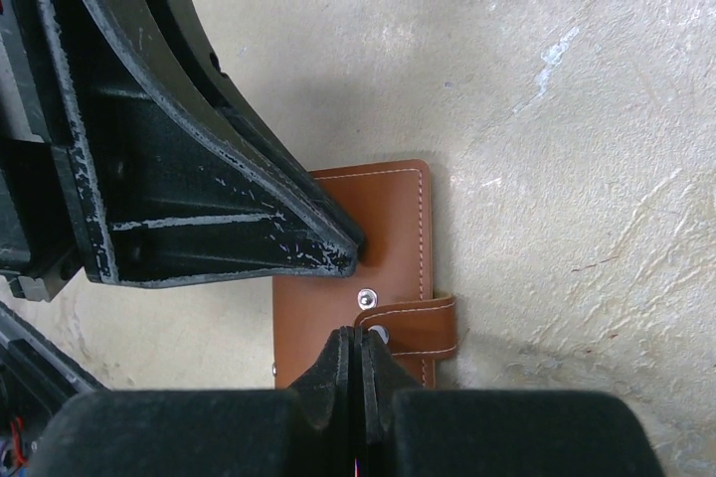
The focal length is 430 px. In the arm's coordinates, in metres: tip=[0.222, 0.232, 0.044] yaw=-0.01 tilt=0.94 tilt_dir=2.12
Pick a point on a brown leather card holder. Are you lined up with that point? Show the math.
Brown leather card holder: at (380, 191)
Going straight down, the gripper lands at: (391, 310)
Error right in the picture ≈ -0.004 m
Error up in the picture ≈ 0.045 m
Picture right, in the arm's axes = (cos(yaw), sin(yaw)) = (cos(-0.01), sin(-0.01)) = (1.000, -0.010)
Picture up, in the arm's axes = (-sin(yaw), cos(yaw)) = (0.010, 1.000)
Move = error right × picture right + error up × picture up = -0.004 × (1.000, -0.010) + 0.045 × (0.010, 1.000) = (-0.004, 0.045) m
Goal = tip + move = (0.222, 0.232) + (-0.004, 0.045) = (0.218, 0.277) m
Distance to move = √((-0.004)² + 0.045²) = 0.045 m
Lined up (within 0.02 m)? 0.045 ≥ 0.02, so no
